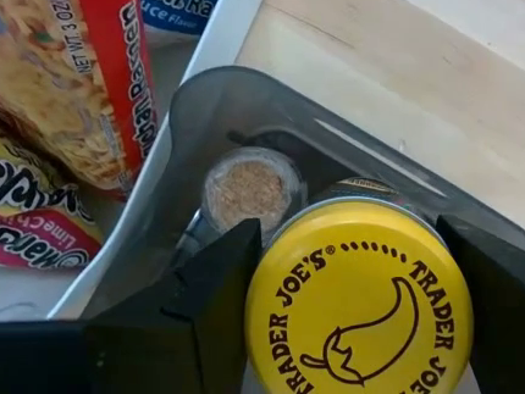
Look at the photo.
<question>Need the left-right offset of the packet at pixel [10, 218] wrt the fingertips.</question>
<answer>left by 0.120 metres</answer>
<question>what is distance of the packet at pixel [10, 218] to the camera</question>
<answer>0.139 metres</answer>
